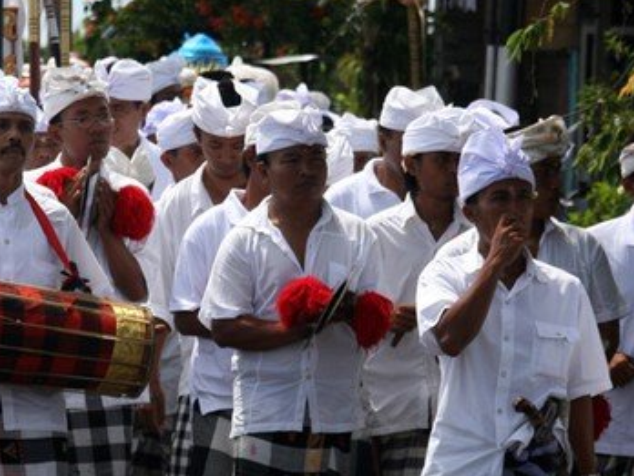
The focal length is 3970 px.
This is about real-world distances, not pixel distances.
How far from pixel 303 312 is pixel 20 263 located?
107cm

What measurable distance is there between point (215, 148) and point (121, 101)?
3.18 metres

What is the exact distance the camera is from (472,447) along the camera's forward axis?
12.3 meters

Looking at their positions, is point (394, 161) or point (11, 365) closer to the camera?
point (11, 365)

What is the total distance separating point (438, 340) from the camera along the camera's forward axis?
40.6ft

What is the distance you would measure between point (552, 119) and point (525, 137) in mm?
337

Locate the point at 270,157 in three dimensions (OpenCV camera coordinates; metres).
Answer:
(-0.17, -0.30, 14.68)

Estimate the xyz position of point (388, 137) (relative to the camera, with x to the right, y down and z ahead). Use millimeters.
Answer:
(309, -430, 17074)

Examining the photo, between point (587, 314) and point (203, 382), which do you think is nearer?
point (587, 314)

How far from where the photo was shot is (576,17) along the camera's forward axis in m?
40.5

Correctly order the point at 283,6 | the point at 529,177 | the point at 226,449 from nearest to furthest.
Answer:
the point at 529,177 < the point at 226,449 < the point at 283,6

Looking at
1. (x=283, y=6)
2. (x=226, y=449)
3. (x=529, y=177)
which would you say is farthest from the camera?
(x=283, y=6)

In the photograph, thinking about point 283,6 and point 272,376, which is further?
point 283,6

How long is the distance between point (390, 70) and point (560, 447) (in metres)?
29.1

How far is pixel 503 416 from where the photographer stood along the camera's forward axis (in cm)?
1225

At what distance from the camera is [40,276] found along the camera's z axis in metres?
14.5

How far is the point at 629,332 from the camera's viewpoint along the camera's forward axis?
1506 centimetres

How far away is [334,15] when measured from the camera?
4897cm

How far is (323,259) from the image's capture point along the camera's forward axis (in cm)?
1462

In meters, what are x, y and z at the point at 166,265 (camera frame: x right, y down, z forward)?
(-0.64, 0.12, 16.88)

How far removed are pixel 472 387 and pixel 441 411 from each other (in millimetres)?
172

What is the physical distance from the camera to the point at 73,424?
1601 cm

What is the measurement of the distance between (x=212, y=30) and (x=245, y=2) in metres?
0.55
